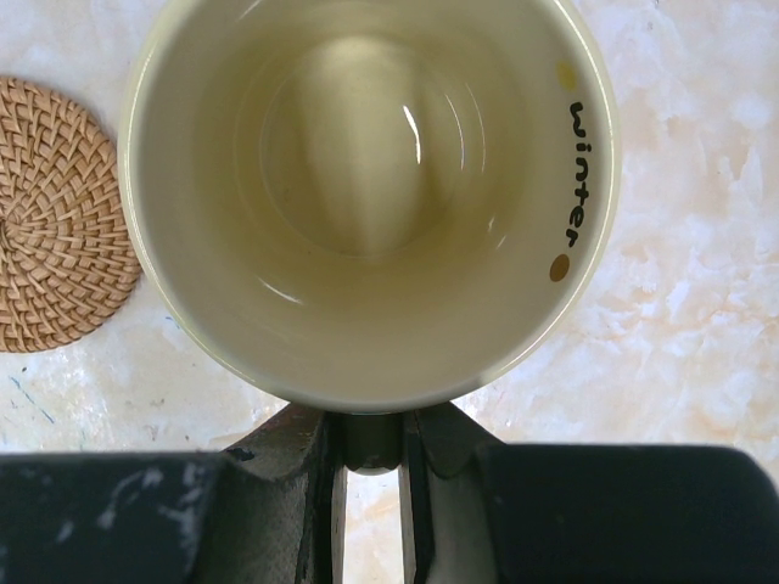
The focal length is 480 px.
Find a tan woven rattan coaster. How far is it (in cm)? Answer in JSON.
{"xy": [68, 262], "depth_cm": 17.6}
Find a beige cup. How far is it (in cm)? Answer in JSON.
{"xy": [369, 187], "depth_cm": 15.1}
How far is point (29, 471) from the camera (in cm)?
3.3
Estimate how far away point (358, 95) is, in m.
0.14
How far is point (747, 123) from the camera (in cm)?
19.2
